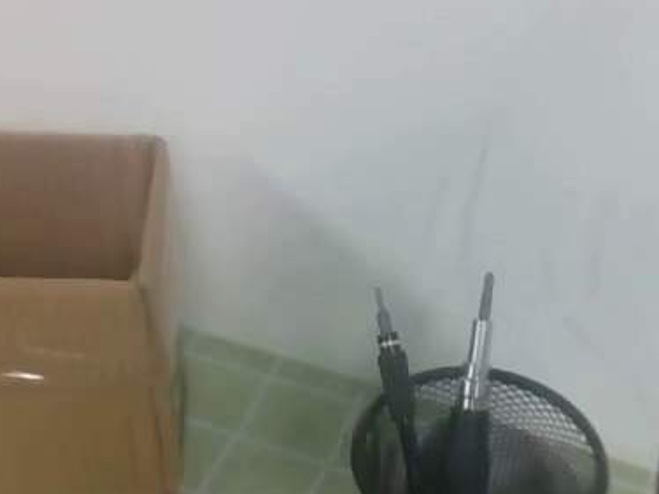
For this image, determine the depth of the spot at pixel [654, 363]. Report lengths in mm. 569mm
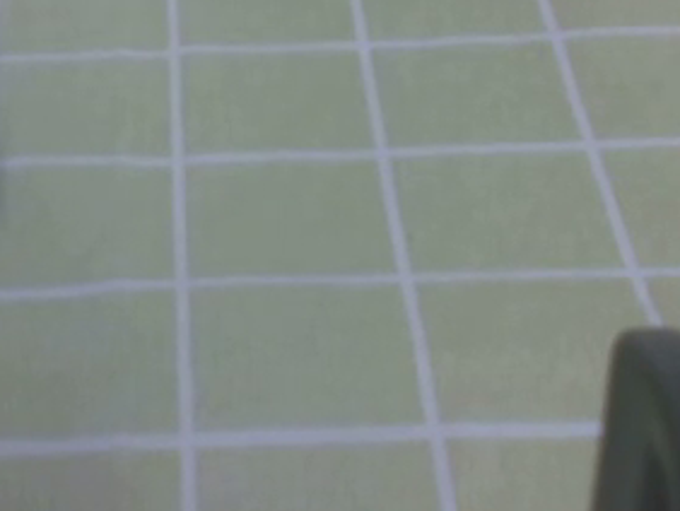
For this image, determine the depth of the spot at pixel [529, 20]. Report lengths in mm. 389mm
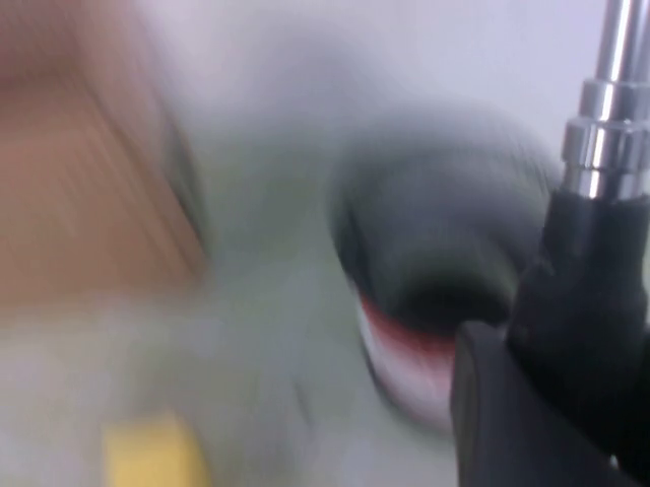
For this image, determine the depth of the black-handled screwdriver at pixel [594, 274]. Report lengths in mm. 95mm
